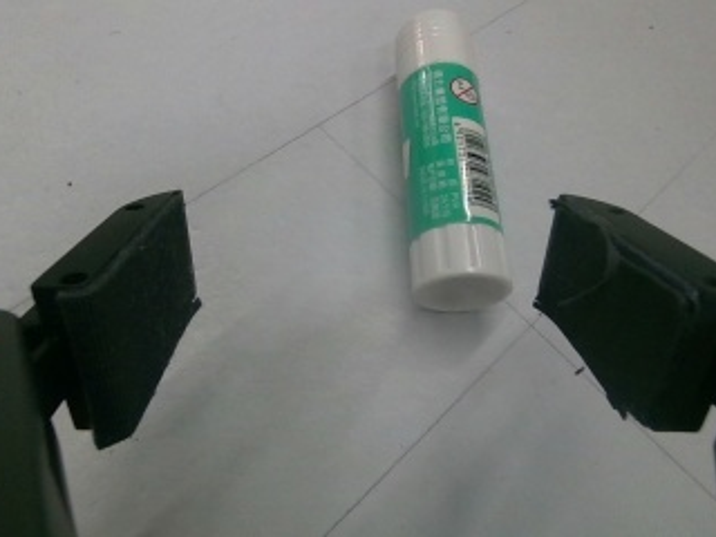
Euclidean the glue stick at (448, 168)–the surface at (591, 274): 5.2 cm.
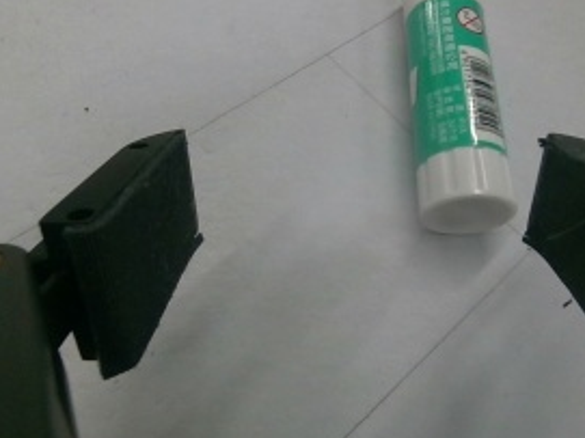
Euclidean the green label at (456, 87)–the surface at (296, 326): 7.7 cm.
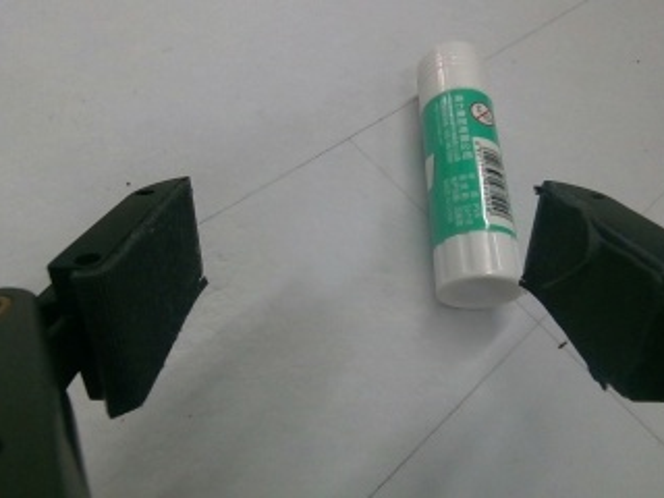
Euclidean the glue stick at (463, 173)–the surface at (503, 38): 11.2 cm.
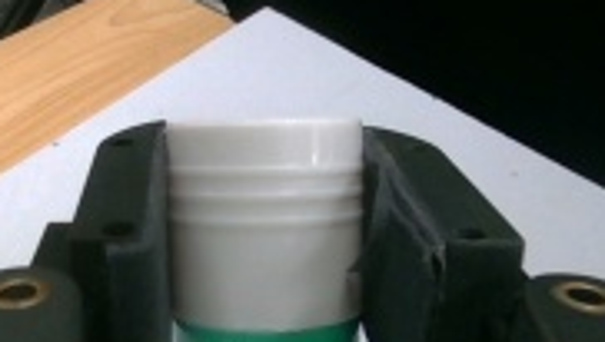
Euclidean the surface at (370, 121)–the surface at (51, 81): 17.7 cm.
